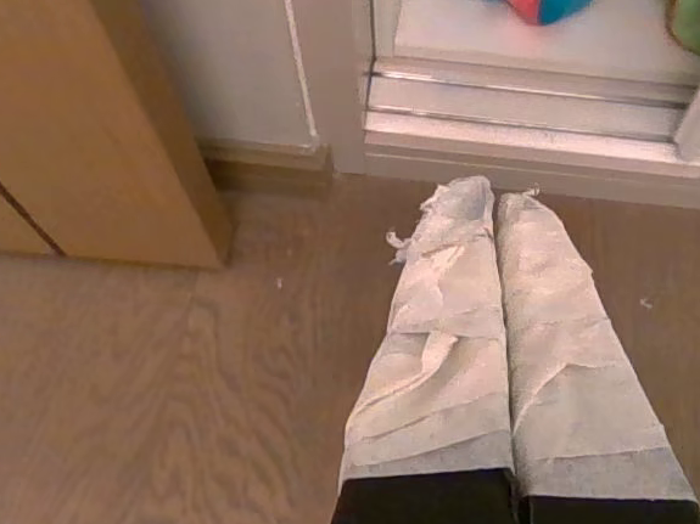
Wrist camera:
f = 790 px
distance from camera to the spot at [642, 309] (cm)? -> ~77.4 centimetres
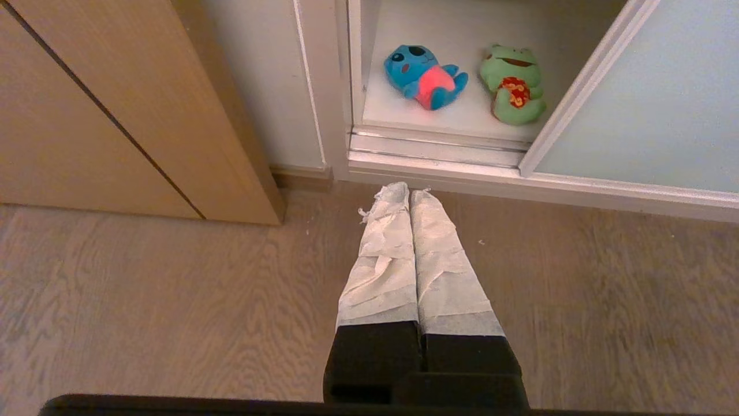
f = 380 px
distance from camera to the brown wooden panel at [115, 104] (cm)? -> ~45.0 centimetres
